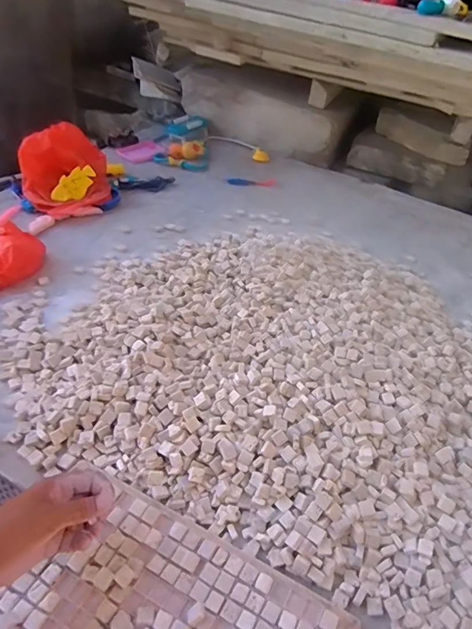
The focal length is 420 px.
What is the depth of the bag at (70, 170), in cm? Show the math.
Edge pixels: (62, 122), (62, 219)
True span ≈ 20.5 cm
Span in pixels = 219 - 122 = 97 px
Distance = focal length × true span / span in pixels = 420 × 20.5 / 97 = 88.8 cm
